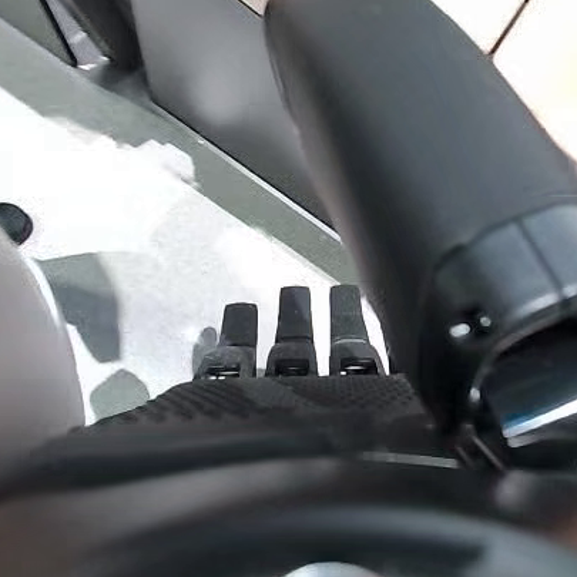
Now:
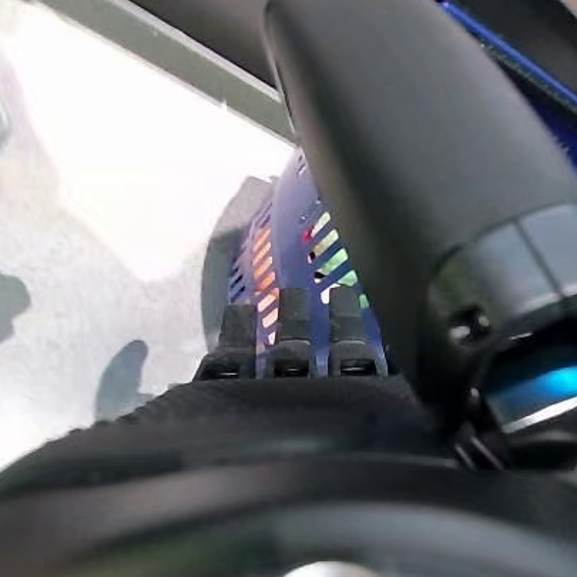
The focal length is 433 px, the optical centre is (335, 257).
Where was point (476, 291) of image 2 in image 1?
on the gripper
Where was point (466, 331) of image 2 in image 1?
on the gripper
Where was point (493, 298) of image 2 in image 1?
on the gripper
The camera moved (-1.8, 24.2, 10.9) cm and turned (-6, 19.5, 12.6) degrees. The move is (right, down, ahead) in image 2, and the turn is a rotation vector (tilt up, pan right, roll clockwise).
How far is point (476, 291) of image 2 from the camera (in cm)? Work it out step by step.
Same point in image 1: it moves with the camera, so can't triangulate
Depth ~ 5.5 cm
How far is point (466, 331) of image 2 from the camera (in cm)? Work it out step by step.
Same point in image 1: it moves with the camera, so can't triangulate
Depth ~ 5.7 cm
